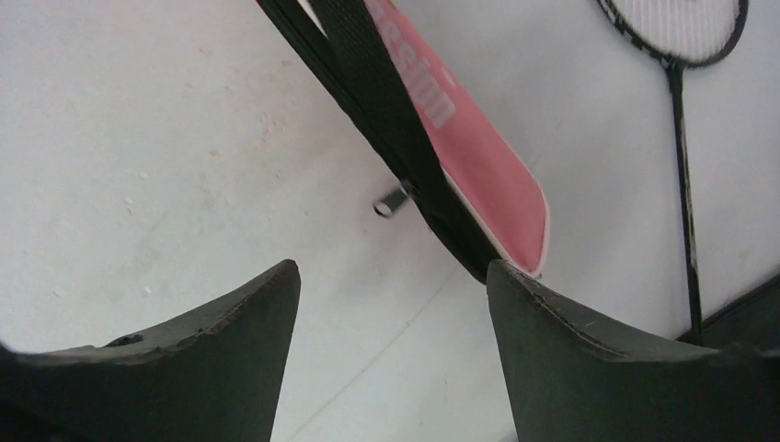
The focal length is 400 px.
If the two vertical halves of the frame changed places, would the black racket at pixel [683, 31] be found to the left of the centre line?
Answer:
yes
In a horizontally flipped, selfie-style version of this photo, is the black racket at pixel [683, 31] on the left or right?
Answer:
left
If this photo were flipped left-to-right, on which side would the thin dark shaft at pixel [675, 69] appear, left or right?
Answer:
left
Which vertical rule-of-thirds line is the thin dark shaft at pixel [675, 69] nearer to: left or right?
Answer:
right
